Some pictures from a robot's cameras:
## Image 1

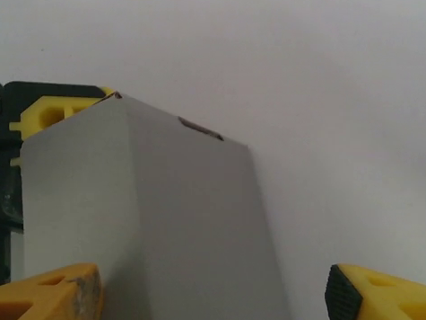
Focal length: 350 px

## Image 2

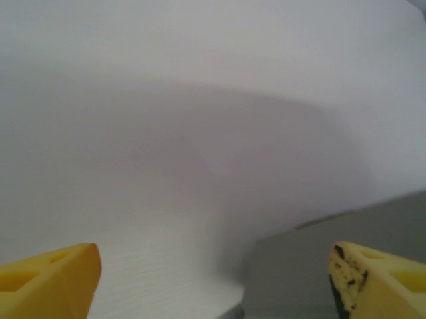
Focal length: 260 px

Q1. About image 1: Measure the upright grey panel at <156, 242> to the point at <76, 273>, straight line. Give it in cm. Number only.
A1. 2.6

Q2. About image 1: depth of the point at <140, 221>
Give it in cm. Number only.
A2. 10.2

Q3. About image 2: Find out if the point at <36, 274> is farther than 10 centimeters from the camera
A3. No

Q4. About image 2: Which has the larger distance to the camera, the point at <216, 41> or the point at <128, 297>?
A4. point at <216, 41>

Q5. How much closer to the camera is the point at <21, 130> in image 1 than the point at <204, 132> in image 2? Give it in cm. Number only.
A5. 4.3

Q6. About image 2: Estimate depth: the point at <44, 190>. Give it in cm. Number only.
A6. 12.8

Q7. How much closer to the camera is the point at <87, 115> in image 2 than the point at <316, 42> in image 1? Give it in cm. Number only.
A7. 4.7

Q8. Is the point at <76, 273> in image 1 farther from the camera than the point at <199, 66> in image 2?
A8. No

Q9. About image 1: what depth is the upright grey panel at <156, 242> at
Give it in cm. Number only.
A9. 10.4

